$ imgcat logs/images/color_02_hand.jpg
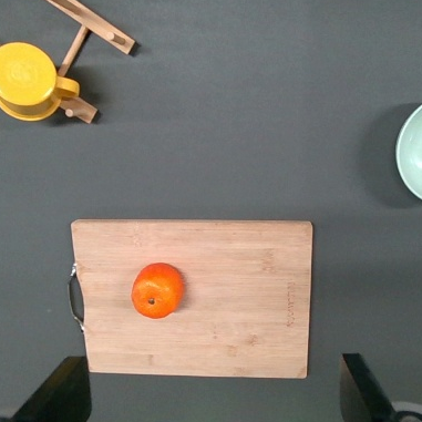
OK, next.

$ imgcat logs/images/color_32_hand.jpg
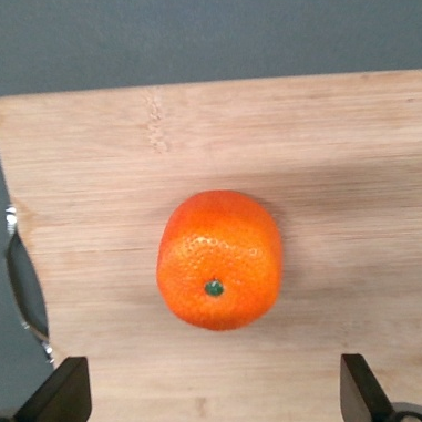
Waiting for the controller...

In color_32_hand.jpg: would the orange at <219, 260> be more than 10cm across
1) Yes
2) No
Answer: 2
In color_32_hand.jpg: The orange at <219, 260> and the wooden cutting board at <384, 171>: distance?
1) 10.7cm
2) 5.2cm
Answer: 1
